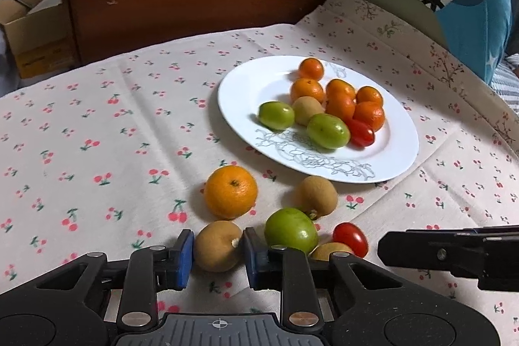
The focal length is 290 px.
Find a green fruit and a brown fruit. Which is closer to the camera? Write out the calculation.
Green fruit: at (291, 232), depth ≈ 14.6 cm
Brown fruit: at (318, 194), depth ≈ 17.6 cm
Comparison: 14.6 < 17.6
Closer: green fruit
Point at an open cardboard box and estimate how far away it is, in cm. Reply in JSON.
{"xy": [28, 36], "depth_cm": 40.2}
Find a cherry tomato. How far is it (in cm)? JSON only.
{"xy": [350, 239], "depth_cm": 15.7}
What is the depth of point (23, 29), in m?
0.388
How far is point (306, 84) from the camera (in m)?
0.253
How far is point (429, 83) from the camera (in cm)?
31.0
